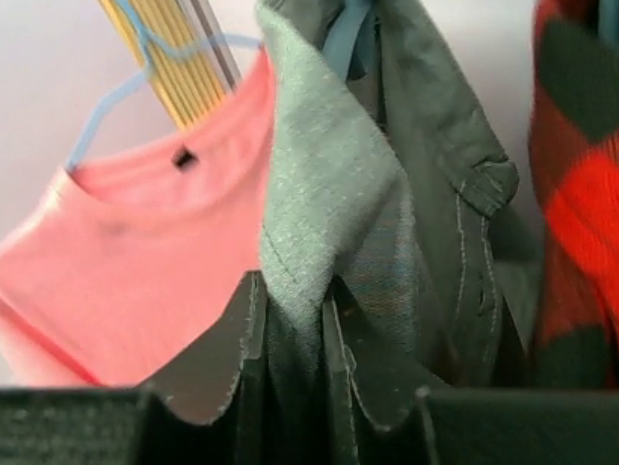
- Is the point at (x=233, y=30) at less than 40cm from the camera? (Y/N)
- N
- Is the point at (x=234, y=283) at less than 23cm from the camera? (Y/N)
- N
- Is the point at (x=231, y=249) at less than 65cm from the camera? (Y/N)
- Y
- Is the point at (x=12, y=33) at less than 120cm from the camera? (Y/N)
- Y
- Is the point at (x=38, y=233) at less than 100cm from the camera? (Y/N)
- Y
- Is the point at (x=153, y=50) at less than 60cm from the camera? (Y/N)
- Y
